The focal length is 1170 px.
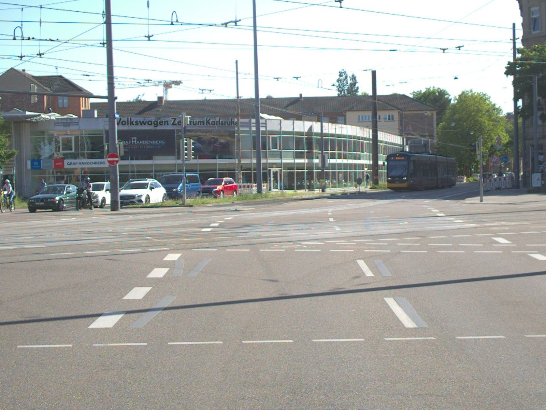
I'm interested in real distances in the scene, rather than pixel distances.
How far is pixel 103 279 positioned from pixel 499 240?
36.6ft

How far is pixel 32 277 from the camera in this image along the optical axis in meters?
18.1

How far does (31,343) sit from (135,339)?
1.02 metres

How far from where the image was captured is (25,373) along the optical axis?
934 cm

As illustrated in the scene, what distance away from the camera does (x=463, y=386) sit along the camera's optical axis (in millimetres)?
8822

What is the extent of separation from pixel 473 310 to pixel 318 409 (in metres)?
6.62

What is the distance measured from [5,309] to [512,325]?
19.7ft

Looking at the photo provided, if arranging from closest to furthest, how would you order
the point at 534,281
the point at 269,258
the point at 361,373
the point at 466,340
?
the point at 361,373
the point at 466,340
the point at 534,281
the point at 269,258

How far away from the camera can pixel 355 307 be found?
14315 mm

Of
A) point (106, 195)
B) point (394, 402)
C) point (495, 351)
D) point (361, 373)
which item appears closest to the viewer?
point (394, 402)

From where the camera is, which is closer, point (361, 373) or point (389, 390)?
point (389, 390)

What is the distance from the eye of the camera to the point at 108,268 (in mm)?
19577

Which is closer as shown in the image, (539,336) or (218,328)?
(539,336)

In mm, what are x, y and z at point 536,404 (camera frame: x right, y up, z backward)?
(1827, -1373, -8103)

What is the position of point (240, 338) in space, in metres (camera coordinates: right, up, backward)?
(-0.32, -1.31, -11.55)

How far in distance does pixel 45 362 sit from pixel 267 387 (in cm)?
239

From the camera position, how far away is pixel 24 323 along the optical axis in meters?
12.9

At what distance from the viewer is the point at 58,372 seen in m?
9.43

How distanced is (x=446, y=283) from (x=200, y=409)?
990 centimetres

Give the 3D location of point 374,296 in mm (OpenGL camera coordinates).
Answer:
(1344, -1202, -15462)

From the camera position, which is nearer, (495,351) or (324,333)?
(495,351)

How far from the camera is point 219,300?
1503cm

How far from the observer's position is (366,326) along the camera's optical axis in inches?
491
